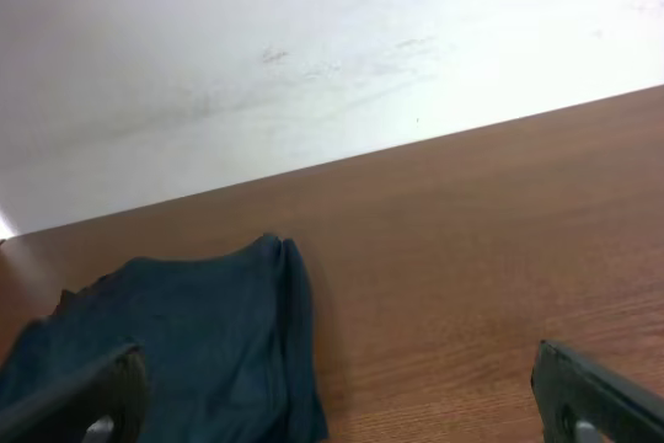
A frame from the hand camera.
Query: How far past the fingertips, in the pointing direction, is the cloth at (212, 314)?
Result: 19.4 centimeters
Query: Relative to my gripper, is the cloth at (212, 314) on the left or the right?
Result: Left
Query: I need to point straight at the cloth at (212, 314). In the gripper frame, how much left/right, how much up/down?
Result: 10.9 centimeters to the left, then 14.3 centimeters down
